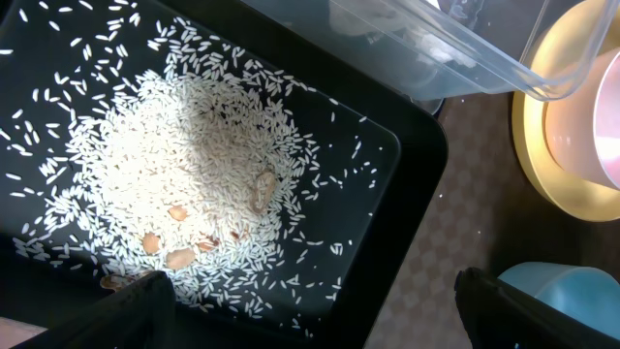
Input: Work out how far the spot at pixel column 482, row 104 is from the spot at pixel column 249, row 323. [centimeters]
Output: 24.2 cm.
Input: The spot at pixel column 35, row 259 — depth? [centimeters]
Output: 18.0 cm.
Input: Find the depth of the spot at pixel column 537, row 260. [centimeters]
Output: 28.0 cm.
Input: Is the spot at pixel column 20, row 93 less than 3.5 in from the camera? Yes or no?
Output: No.
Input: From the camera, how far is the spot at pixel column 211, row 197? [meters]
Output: 0.200 m.
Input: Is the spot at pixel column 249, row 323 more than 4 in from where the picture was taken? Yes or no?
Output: Yes.
